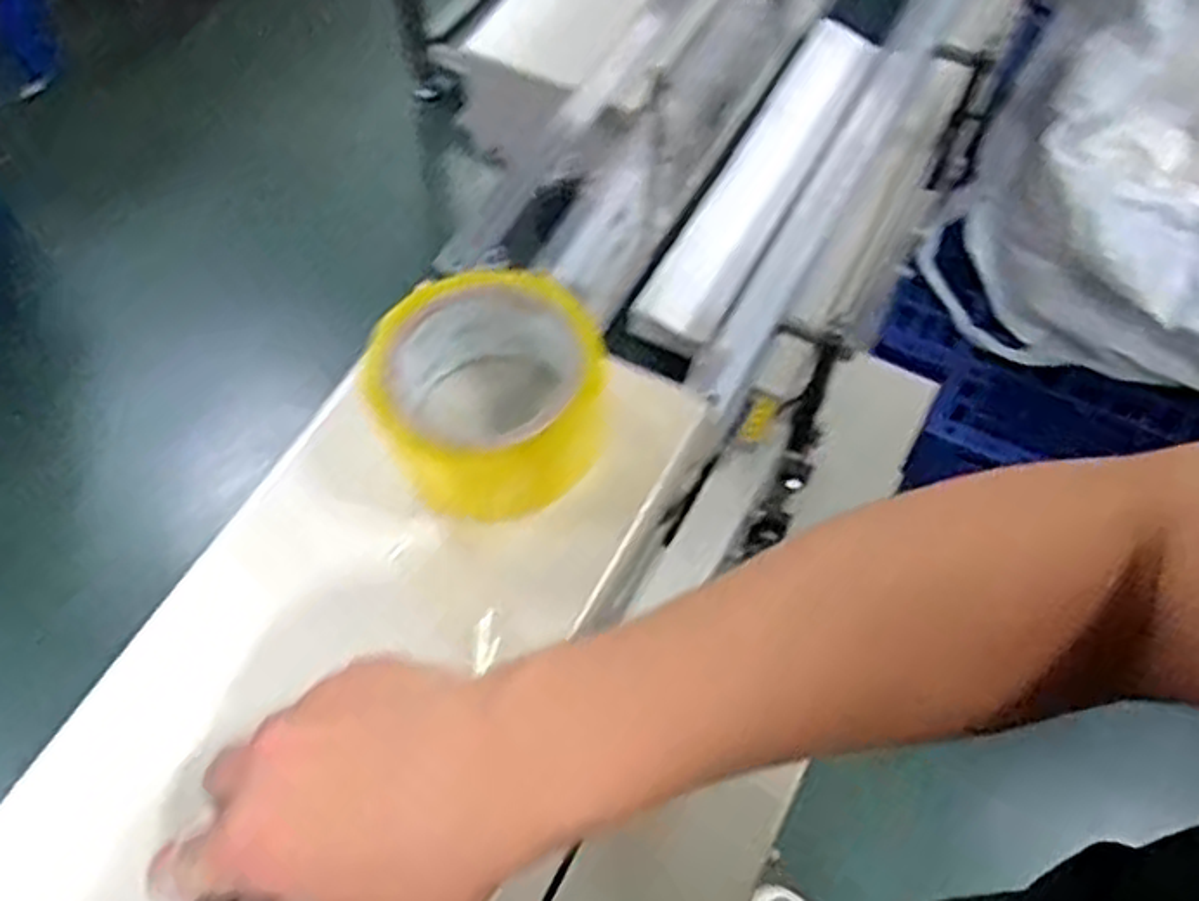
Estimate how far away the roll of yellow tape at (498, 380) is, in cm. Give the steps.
Edge pixels: (483, 269), (483, 522)
Physical size ≈ 11.3 cm
Size in the image = 522 - 269 = 253 px
Focal length ≈ 1020 px
Depth = focal length · physical size / size in the image = 1020 · 11.3 / 253 = 45.6 cm
